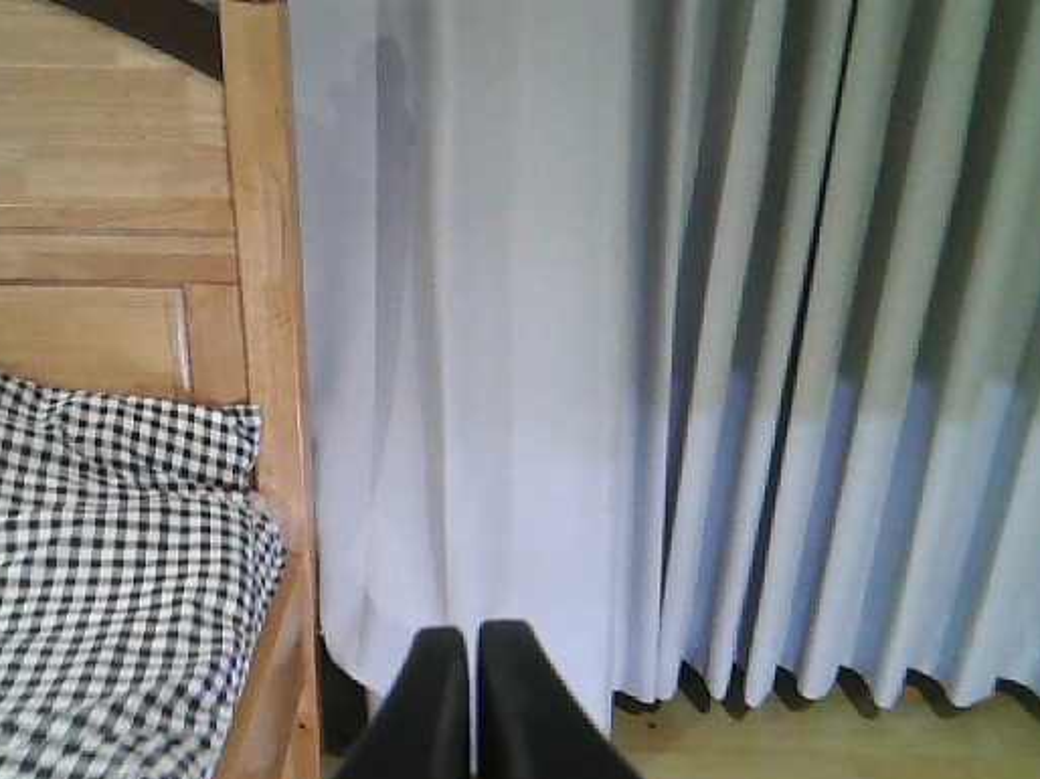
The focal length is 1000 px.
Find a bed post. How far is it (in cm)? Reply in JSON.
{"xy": [253, 29], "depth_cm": 101.4}
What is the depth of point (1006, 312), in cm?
137.3
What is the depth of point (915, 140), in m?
1.27
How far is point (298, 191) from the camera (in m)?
1.10
